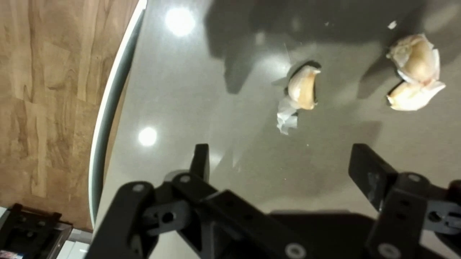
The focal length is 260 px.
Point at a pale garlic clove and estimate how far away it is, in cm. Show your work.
Pixel: (410, 96)
Opposite edges: (416, 84), (416, 110)
Size in the image = 110 - 84 = 26 px
Physical size ≈ 1.8 cm
Depth = focal length * physical size / size in the image = 260 * 1.8 / 26 = 18.0 cm
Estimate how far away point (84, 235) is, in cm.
222.3
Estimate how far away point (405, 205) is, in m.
0.091
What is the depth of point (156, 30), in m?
0.168
